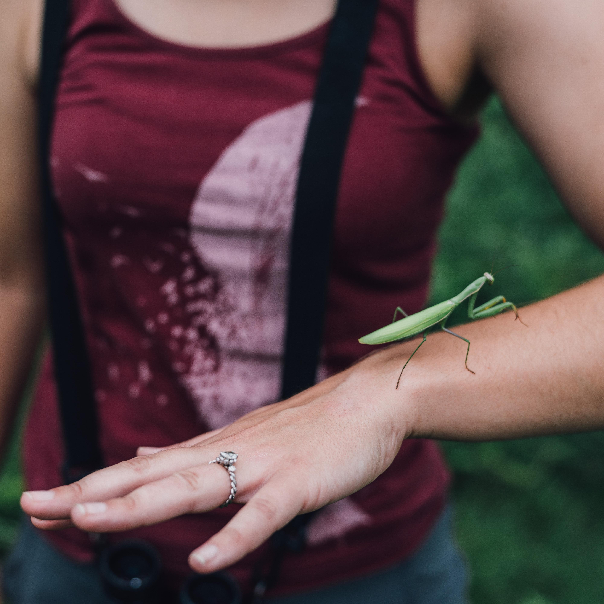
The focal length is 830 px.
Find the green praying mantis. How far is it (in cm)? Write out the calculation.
Pixel: (441, 318)
Opposite edges: (361, 342), (502, 296)
Size in the image = sqrt((502 - 361)**2 + (342 - 296)**2) = 148 px
Real size ~ 7.2 cm
Depth = focal length * real size / size in the image = 830 * 7.2 / 148 = 40.4 cm
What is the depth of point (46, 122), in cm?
42.7
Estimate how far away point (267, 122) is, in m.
0.41
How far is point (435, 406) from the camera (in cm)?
32.6
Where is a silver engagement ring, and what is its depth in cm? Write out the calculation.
Pixel: (231, 469)
Opposite edges: (226, 451), (231, 501)
Size in the image = sqrt((231 - 226)**2 + (501 - 451)**2) = 50 px
Real size ~ 1.8 cm
Depth = focal length * real size / size in the image = 830 * 1.8 / 50 = 29.9 cm
